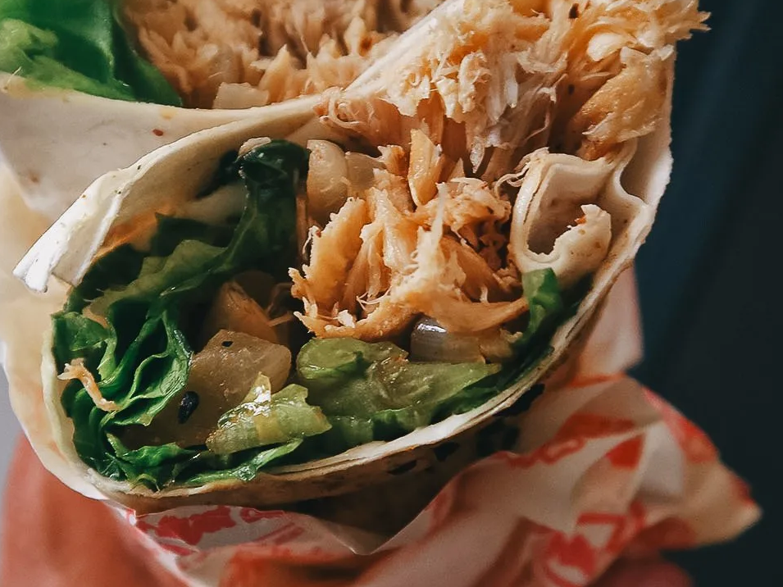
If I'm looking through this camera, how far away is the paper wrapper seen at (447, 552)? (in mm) 159 millimeters
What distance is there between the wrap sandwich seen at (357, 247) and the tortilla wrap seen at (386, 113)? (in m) 0.017 meters
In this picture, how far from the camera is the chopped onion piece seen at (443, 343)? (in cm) 12.2 centimeters
